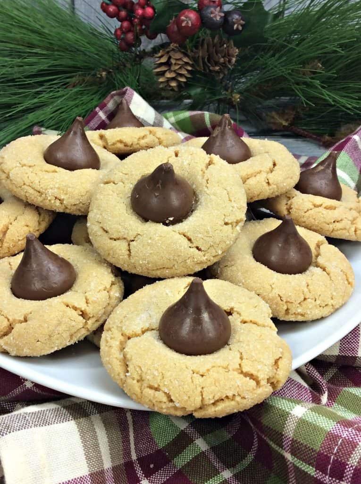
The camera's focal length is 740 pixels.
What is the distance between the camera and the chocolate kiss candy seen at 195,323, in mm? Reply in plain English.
Somewhere near 226mm.
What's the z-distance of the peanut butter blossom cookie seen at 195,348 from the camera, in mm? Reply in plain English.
That's 228mm.
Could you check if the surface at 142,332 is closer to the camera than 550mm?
Yep.
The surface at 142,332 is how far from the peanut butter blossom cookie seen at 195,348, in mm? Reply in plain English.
19mm
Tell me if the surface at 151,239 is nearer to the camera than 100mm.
Nope.
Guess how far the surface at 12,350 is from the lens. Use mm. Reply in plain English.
About 240mm.
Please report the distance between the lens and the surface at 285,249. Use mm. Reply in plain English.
Around 261mm.
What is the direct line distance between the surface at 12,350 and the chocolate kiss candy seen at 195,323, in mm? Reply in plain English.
Approximately 61mm.
